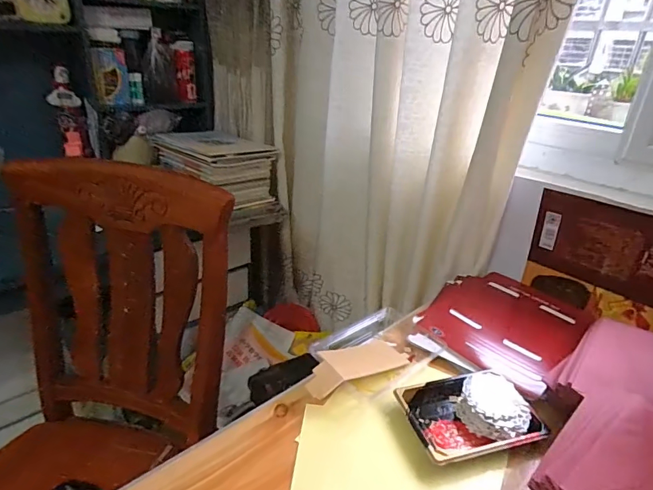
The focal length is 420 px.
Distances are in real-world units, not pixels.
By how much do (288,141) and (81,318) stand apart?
67.8 cm

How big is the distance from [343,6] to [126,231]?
0.643 meters

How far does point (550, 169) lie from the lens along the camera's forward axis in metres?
0.813

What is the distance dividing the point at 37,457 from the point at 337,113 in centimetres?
94.4

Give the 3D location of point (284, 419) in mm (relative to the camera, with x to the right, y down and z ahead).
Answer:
(-53, 221, 533)

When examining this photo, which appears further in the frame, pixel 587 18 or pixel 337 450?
pixel 587 18

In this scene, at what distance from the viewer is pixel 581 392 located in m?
0.497

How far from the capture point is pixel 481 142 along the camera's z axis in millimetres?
726

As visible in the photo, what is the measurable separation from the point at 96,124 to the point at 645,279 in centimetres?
132.5

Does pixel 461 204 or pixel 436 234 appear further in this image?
pixel 436 234

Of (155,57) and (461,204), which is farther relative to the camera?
(155,57)

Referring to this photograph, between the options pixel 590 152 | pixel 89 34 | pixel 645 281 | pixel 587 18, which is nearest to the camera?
pixel 645 281

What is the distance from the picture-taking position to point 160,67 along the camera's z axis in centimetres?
120.3

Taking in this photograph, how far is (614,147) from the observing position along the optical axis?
2.410ft

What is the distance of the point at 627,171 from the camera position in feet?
2.401

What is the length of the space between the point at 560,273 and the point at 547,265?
2.7cm

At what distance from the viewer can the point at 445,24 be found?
0.774 m

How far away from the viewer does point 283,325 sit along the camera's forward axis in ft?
4.455

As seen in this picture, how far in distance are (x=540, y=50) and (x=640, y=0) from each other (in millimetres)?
775

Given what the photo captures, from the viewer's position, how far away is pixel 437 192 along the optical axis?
0.831 metres

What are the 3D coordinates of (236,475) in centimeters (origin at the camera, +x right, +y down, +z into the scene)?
(-9.7, 25.0, 45.8)

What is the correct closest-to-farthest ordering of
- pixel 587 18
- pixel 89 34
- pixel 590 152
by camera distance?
pixel 590 152, pixel 89 34, pixel 587 18

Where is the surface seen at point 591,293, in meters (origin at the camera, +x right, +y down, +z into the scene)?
(0.490, 0.090, 0.760)
